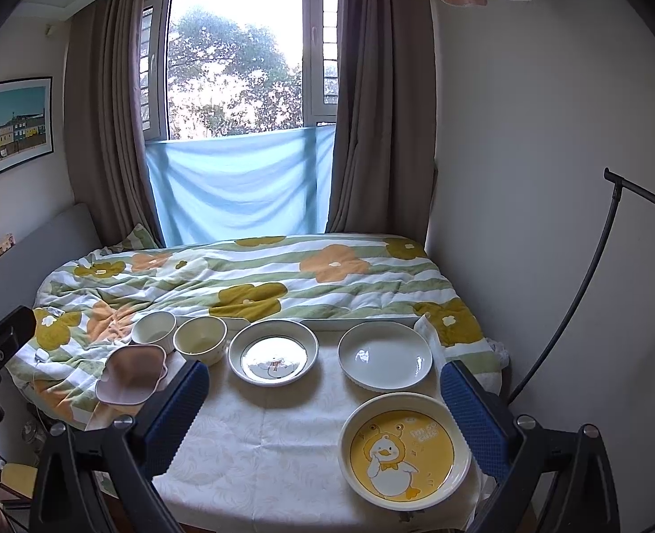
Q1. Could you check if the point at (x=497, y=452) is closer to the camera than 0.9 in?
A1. Nope.

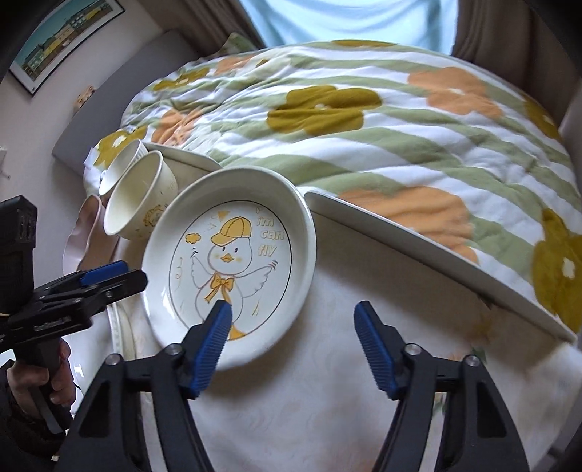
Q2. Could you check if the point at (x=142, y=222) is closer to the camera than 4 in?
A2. Nope.

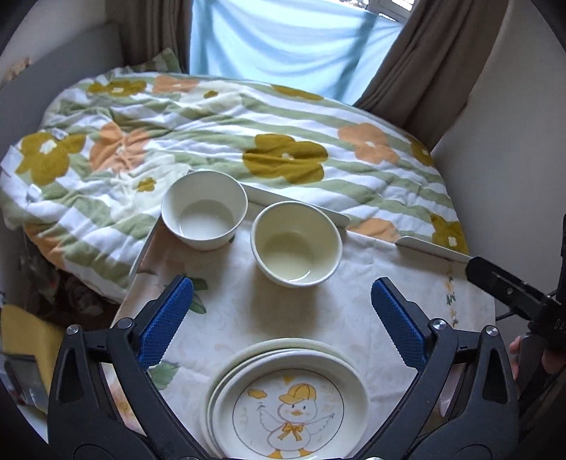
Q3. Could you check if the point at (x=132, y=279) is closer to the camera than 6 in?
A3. Nope.

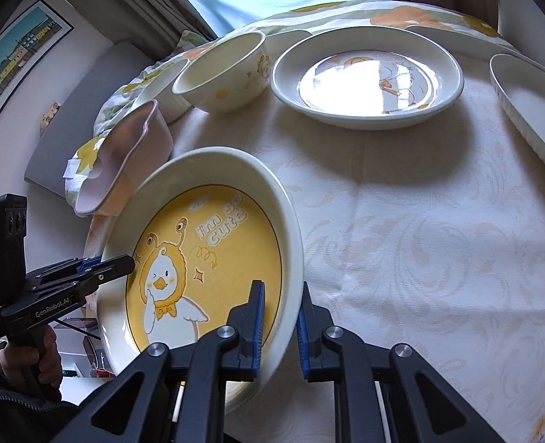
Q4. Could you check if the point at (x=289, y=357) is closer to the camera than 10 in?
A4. Yep.

